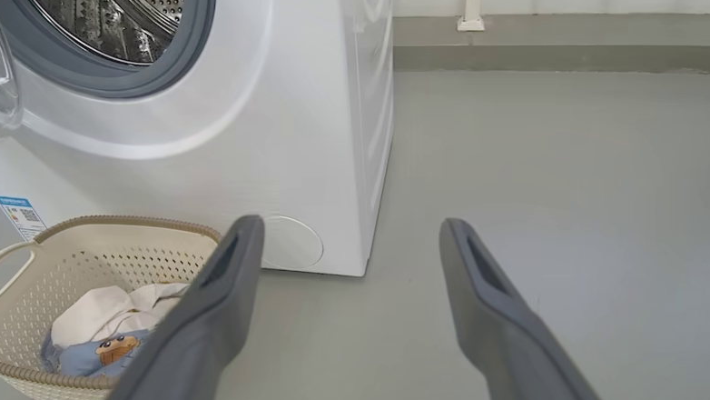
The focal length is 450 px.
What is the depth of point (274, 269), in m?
0.657
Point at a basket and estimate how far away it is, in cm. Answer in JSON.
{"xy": [97, 251], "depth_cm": 62.1}
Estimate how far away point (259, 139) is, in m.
0.504
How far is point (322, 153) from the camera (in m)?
0.494
